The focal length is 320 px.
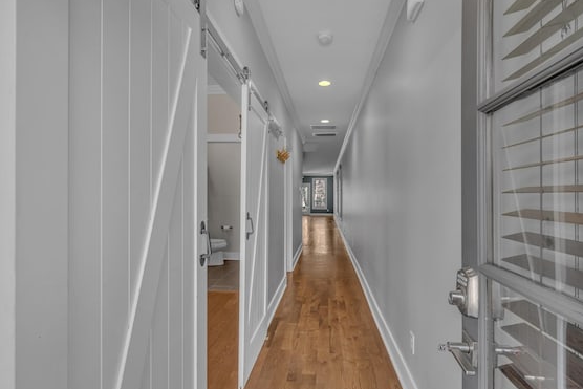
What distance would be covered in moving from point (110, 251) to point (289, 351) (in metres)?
2.04

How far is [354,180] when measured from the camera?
593 cm

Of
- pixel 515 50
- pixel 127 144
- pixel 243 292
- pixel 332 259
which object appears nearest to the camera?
pixel 515 50

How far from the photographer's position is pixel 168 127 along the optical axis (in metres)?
1.12

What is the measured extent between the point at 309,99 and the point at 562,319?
4468 millimetres

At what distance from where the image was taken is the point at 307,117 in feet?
18.9

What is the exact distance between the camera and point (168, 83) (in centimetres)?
111

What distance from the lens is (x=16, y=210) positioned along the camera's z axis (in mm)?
555

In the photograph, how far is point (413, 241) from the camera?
187 centimetres

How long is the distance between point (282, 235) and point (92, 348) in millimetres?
3351

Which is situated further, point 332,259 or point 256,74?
point 332,259

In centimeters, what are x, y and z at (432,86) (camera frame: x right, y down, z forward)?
(70, -53, 155)

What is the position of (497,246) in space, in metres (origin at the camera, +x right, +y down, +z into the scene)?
(0.44, 0.11, 0.65)

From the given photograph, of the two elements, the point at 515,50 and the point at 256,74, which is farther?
the point at 256,74

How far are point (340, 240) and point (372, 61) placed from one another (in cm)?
610

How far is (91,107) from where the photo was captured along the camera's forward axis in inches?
29.6

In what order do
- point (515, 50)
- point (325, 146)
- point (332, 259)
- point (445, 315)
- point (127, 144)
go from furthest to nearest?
point (325, 146), point (332, 259), point (445, 315), point (127, 144), point (515, 50)

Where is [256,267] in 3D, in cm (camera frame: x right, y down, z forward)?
(-27, 57, 245)

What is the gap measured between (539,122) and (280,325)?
2.85 m

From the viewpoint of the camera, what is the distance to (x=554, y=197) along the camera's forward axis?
1.68 ft

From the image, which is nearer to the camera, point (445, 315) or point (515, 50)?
point (515, 50)

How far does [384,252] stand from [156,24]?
2420 mm

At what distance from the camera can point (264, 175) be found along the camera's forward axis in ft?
8.92
